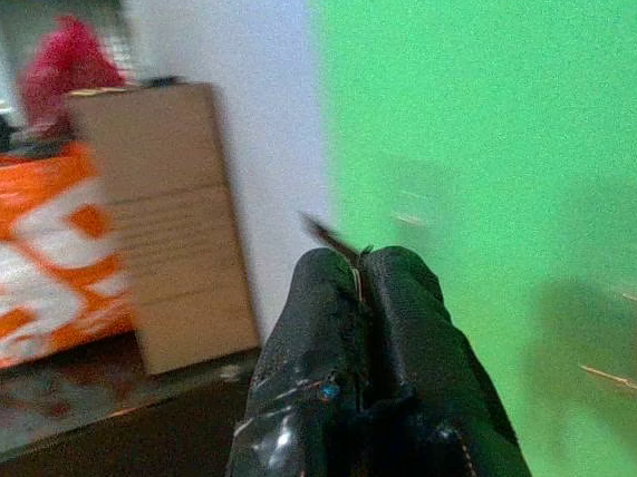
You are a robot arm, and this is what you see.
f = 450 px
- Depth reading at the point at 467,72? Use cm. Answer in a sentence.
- The camera is 15.6 centimetres from the point at 467,72.
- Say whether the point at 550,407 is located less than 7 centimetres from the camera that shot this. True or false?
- false
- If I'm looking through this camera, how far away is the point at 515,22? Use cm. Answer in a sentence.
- It's 13.4 centimetres away.
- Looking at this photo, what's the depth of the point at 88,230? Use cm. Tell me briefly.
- Roughly 69.2 centimetres from the viewpoint.
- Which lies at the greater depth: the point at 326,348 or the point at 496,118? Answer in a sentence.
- The point at 496,118 is farther.
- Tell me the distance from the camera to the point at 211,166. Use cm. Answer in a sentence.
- It's roughly 59.9 centimetres from the lens.
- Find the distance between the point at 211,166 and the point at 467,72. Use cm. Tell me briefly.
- Straight line: 48.6 centimetres.
